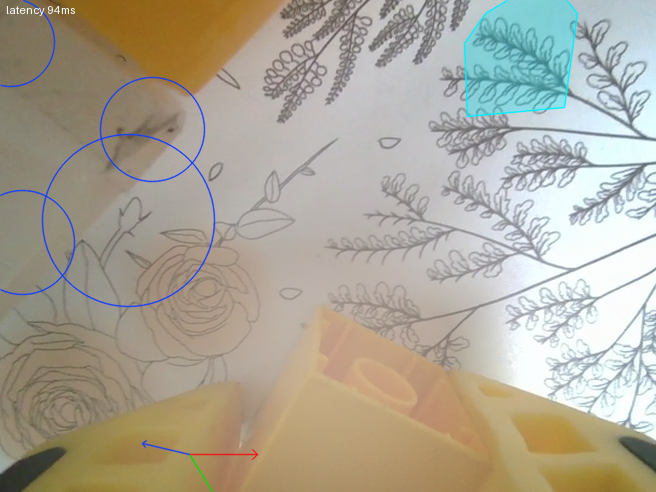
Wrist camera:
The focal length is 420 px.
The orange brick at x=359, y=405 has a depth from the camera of 6 centimetres.
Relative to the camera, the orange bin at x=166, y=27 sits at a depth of 5 centimetres.
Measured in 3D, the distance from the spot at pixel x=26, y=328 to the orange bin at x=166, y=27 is 8 centimetres.
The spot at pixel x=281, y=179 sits 9 centimetres from the camera.
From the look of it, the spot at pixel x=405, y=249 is 9 centimetres from the camera.
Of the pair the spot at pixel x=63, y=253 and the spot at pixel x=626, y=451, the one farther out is the spot at pixel x=63, y=253.
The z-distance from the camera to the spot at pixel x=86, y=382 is 10 centimetres.
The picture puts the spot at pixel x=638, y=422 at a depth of 9 centimetres.
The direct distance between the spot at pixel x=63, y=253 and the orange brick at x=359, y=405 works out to 7 centimetres.
